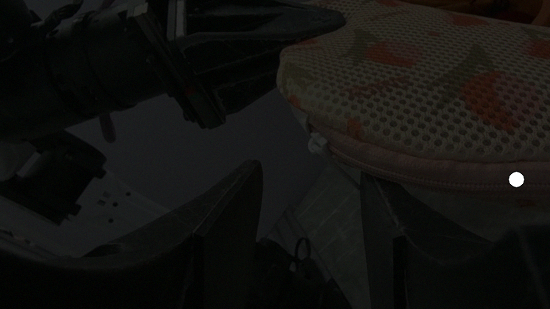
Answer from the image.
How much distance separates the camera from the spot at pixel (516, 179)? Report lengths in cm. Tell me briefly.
Estimated at 13.3 cm.
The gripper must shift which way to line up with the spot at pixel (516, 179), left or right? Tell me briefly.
Right, as far as I can tell.
